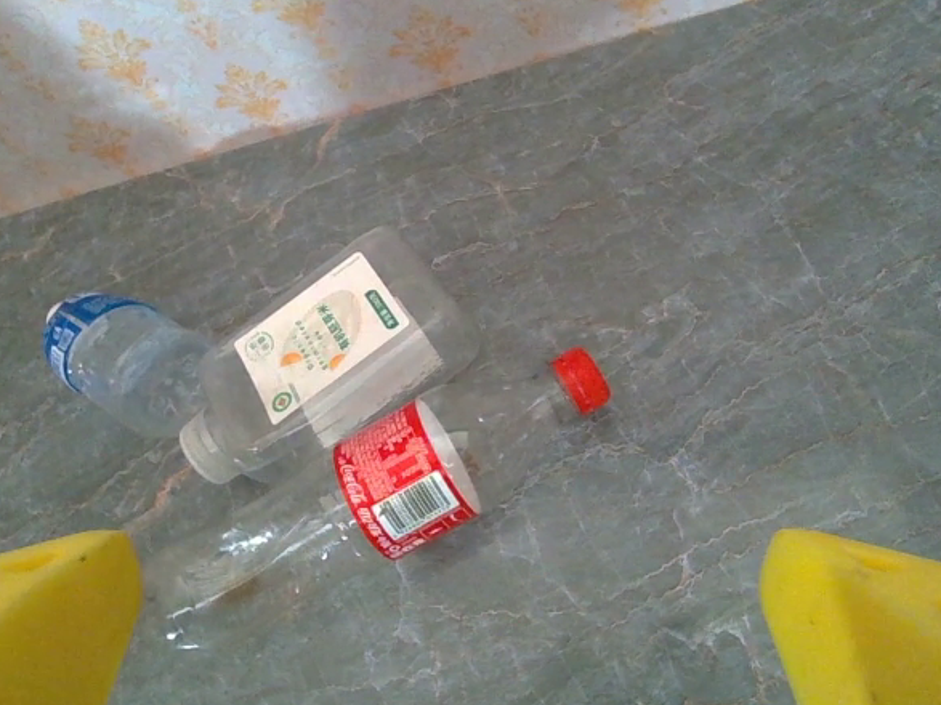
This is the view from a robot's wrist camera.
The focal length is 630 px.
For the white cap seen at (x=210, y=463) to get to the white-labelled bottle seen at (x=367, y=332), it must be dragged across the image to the right.
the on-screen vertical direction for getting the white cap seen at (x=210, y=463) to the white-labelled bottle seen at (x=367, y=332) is up
